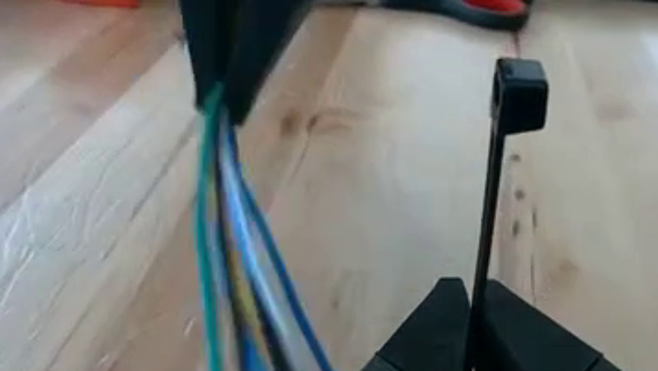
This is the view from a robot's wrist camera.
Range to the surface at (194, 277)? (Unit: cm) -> 19.0
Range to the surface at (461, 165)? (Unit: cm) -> 23.9
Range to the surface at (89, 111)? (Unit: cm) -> 27.4
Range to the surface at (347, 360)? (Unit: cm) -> 16.3
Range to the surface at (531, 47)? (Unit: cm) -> 33.4
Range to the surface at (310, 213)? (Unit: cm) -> 21.5
